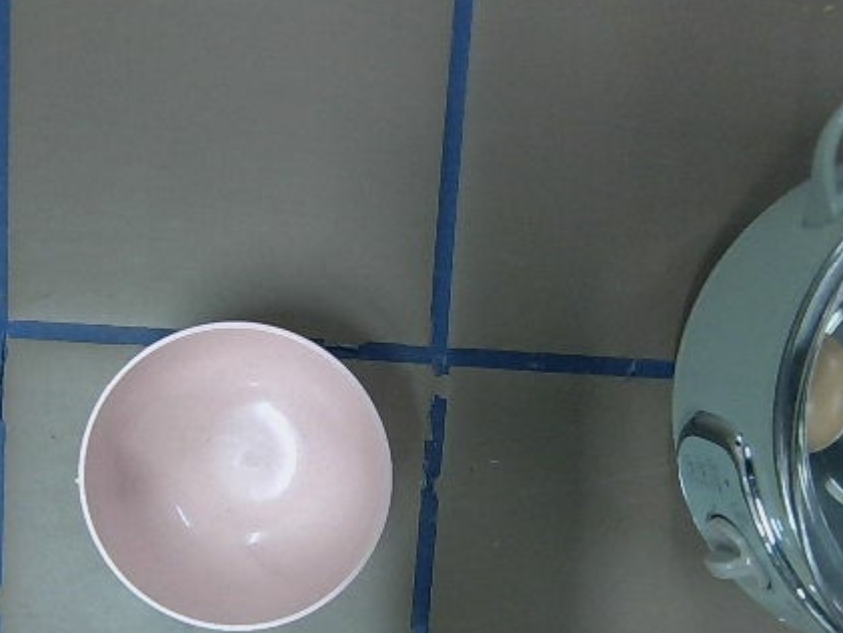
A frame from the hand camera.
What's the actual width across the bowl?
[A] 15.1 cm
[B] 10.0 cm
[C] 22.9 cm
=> [A]
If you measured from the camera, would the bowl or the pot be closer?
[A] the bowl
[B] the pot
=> [B]
